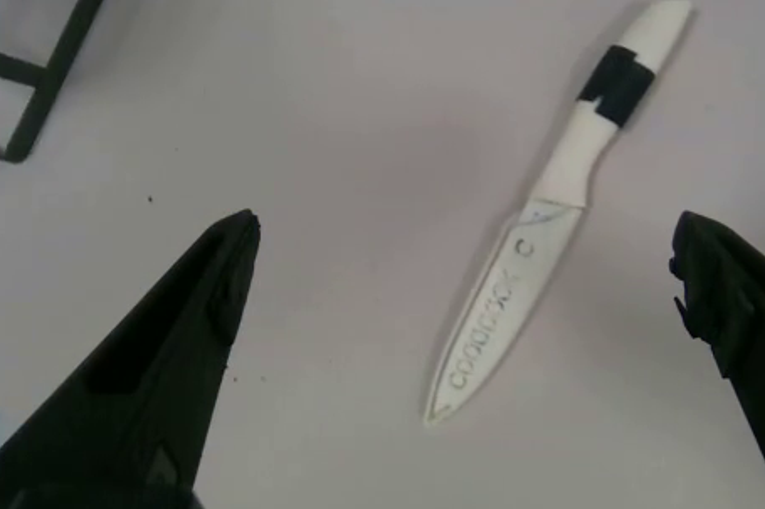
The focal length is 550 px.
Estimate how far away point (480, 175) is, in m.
0.240
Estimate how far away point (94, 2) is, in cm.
29.0
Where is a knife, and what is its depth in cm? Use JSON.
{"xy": [527, 251], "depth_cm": 23.3}
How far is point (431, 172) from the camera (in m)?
0.245
